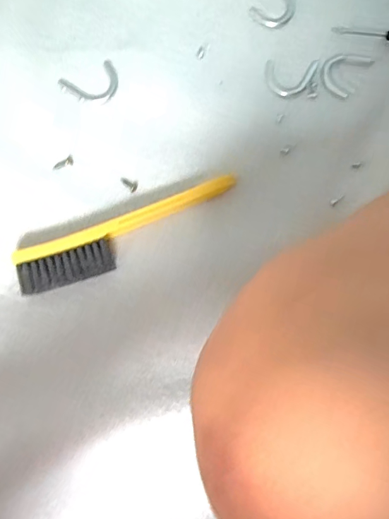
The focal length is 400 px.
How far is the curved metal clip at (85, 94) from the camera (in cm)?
32.5
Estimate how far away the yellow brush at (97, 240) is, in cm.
28.8
